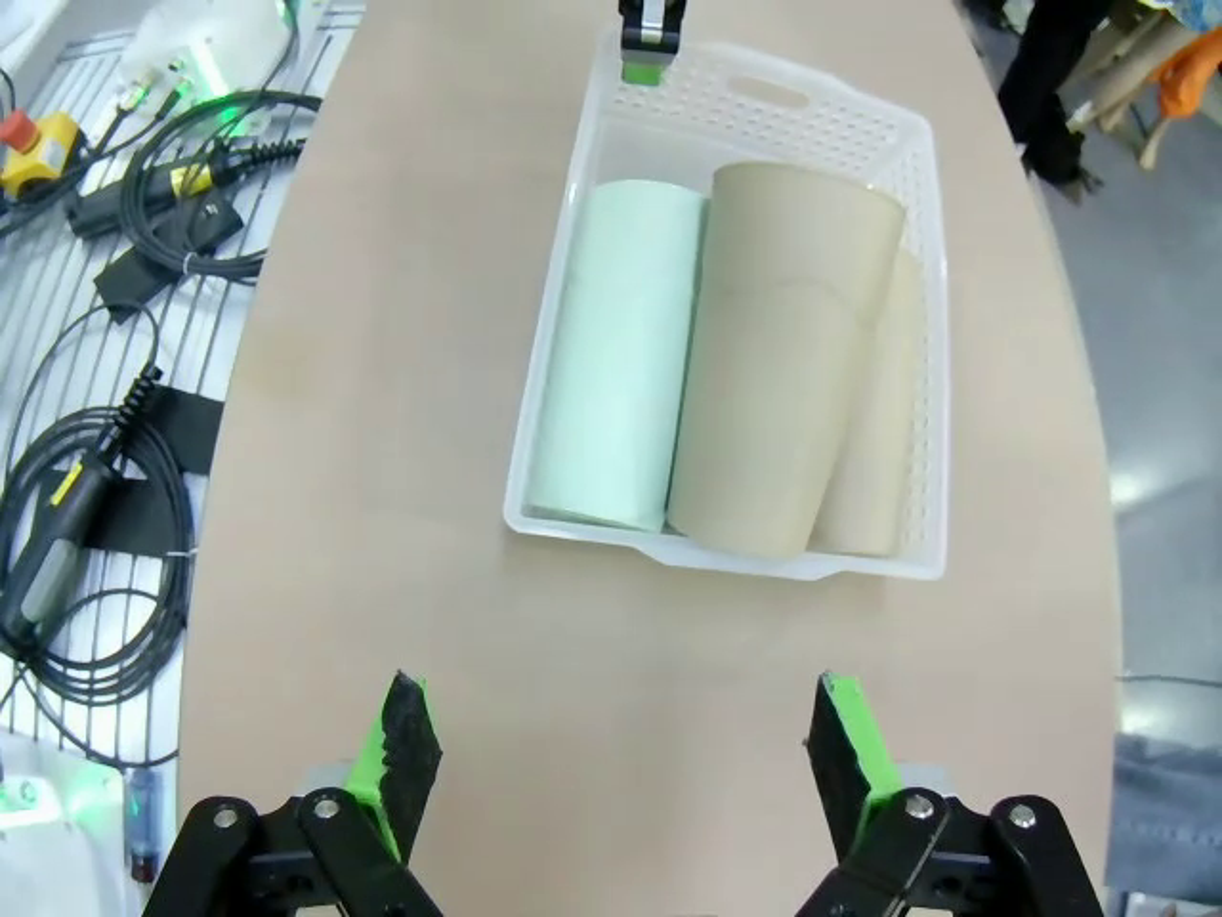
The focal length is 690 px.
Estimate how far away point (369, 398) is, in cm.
36.5
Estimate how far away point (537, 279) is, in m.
0.400
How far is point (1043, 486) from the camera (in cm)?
41.9
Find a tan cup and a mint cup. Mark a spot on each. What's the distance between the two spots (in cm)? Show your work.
Tan cup: pixel (783, 383), depth ≈ 26.6 cm
Mint cup: pixel (615, 352), depth ≈ 30.0 cm
Offset across the image ≈ 6.8 cm
Depth offset = 30.0 - 26.6 = 3.4 cm
Total distance = sqrt(offset across the image^2 + depth offset^2) = sqrt(6.8^2 + 3.4^2) = 7.6 cm
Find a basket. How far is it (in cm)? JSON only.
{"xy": [917, 365], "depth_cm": 34.4}
